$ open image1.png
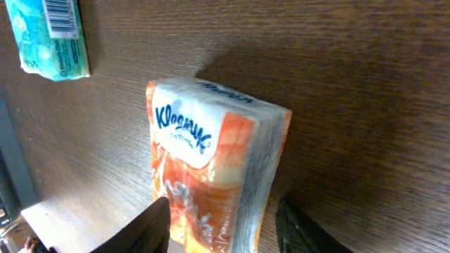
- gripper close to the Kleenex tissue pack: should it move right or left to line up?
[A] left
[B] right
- A
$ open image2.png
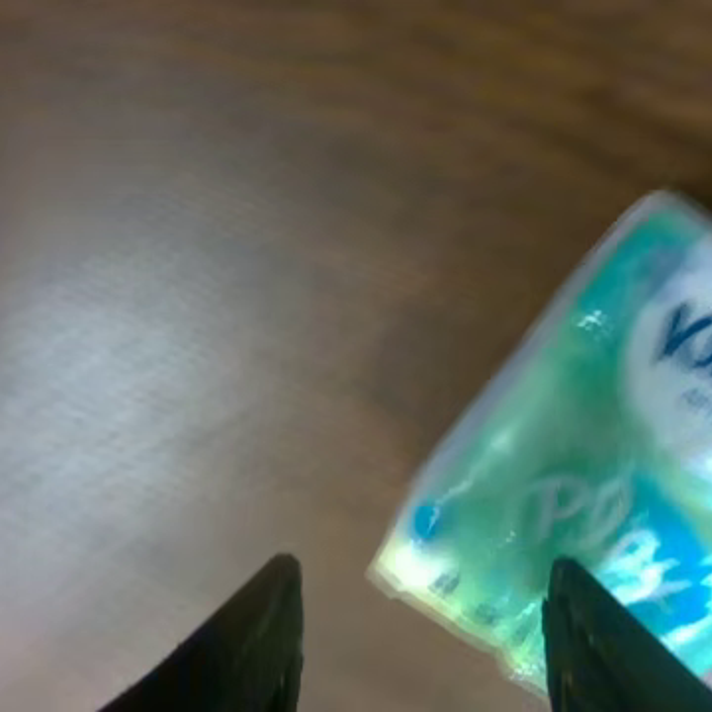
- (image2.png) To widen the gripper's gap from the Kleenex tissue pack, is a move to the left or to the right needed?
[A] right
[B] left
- B
